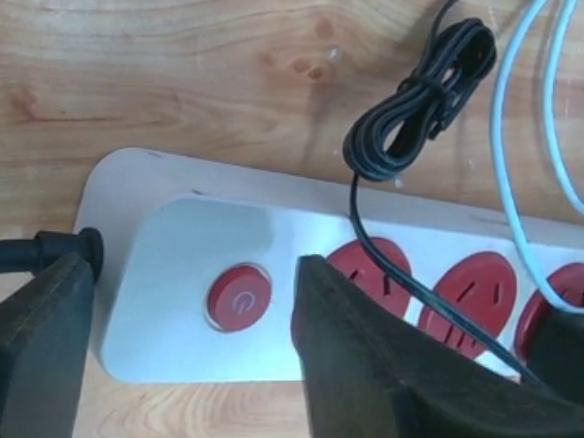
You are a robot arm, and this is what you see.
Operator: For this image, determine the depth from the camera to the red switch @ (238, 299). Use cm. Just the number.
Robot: 15.9
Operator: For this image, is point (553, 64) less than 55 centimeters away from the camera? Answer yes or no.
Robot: yes
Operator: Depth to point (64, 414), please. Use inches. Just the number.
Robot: 4.6
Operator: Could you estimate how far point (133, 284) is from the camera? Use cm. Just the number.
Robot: 14.3
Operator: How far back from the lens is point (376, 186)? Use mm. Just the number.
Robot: 213
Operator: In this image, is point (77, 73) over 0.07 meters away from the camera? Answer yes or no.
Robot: yes
